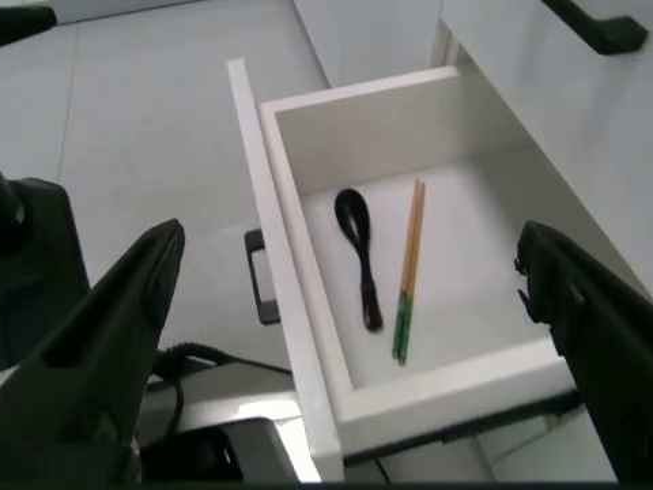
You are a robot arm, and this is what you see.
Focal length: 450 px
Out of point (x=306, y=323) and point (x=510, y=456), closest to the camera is point (x=306, y=323).
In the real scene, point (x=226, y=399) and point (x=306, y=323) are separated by 356 millimetres, point to point.
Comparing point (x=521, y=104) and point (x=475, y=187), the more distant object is point (x=475, y=187).
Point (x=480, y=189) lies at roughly 519 millimetres from the camera.
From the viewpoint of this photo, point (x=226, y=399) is 591 millimetres away.
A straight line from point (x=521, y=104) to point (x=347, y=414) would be 281 millimetres long.
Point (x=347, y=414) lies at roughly 287 millimetres from the camera.
